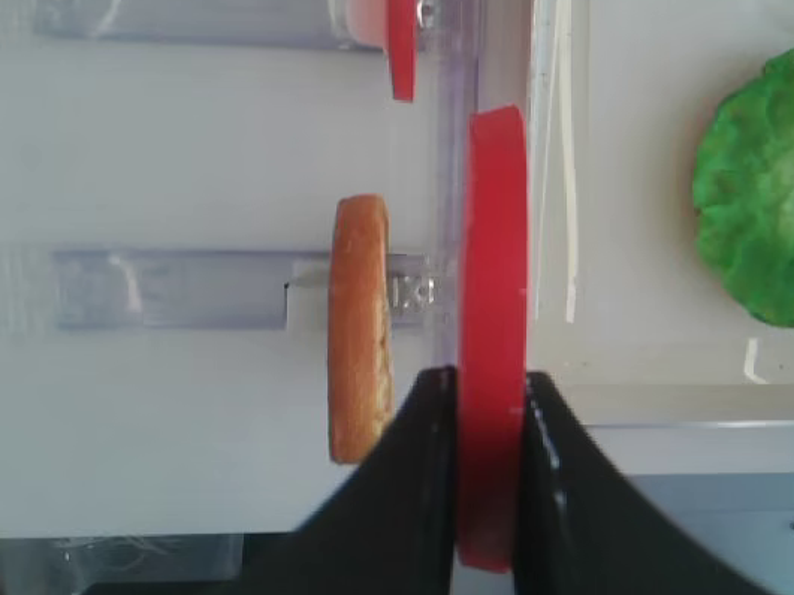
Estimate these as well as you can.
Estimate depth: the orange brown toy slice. 21.4 cm.
